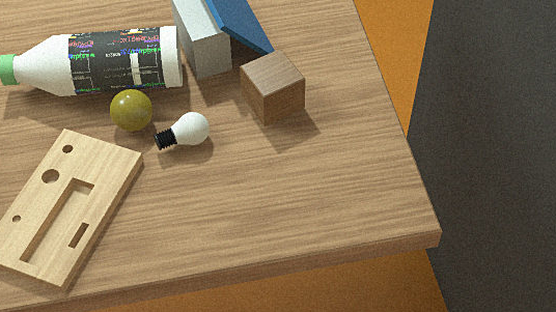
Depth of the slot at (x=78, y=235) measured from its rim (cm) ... 1 centimetre
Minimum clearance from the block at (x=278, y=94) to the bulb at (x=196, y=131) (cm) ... 5 centimetres
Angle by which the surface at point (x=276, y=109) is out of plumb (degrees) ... 0 deg
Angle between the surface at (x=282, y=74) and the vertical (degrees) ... 90 deg
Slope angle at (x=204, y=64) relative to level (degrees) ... 90 deg
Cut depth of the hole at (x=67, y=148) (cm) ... 1 centimetre
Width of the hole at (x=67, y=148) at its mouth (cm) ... 1 centimetre
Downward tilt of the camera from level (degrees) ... 54 deg
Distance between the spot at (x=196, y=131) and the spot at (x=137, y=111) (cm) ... 6 centimetres
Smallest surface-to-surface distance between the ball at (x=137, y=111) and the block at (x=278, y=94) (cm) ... 9 centimetres
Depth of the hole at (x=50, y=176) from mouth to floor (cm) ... 1 centimetre
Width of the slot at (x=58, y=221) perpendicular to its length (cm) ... 2 centimetres
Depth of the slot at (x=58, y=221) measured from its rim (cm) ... 1 centimetre
